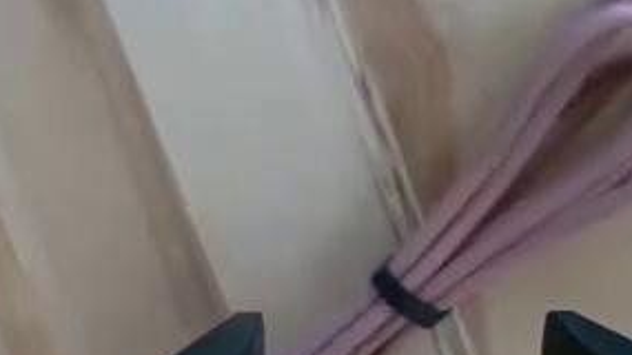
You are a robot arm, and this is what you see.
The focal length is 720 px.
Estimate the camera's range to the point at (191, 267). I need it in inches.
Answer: ~5.5 in
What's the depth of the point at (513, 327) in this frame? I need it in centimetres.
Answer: ~12.2 cm
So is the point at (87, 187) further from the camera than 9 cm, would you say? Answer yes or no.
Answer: yes
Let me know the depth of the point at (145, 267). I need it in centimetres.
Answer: ~14.4 cm
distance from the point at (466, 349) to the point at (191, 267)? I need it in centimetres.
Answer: ~5.5 cm
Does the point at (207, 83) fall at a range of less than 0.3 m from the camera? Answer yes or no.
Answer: yes
